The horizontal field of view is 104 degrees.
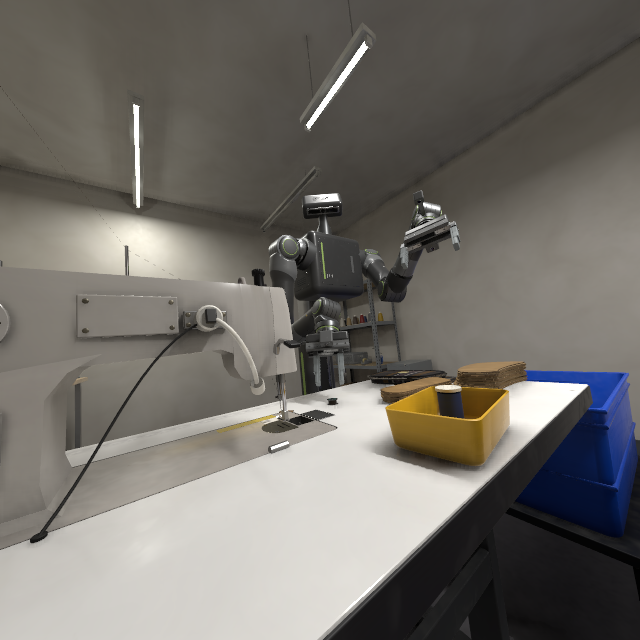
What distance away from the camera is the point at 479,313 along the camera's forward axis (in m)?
2.317

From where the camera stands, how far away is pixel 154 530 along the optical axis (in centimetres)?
20.7

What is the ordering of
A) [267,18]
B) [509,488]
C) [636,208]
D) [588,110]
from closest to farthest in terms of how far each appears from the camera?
[509,488], [267,18], [636,208], [588,110]

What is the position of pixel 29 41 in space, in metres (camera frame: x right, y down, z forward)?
(-1.506, -1.444, 1.293)

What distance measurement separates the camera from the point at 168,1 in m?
1.198

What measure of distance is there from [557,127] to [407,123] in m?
1.086

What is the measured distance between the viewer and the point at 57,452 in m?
0.294

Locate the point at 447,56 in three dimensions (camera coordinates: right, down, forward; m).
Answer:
(0.795, -1.643, 1.555)

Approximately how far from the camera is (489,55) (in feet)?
5.161

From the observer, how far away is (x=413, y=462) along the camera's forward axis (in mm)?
276

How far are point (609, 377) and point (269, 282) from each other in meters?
3.027

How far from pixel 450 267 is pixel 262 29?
2261 mm

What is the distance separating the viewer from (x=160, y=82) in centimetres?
154.4

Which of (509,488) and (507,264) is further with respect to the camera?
(507,264)

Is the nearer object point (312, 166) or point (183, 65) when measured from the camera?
point (183, 65)

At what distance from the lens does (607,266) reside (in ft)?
5.503

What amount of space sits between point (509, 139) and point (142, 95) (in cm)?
272.3

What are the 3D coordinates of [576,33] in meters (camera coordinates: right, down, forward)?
(1.541, -1.721, 1.499)

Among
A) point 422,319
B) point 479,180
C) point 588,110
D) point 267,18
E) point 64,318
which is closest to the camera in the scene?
point 64,318

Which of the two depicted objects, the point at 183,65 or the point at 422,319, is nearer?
the point at 183,65

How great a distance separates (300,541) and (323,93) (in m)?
1.655

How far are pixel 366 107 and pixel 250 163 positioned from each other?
3.553ft

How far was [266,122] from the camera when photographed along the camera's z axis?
6.190 ft
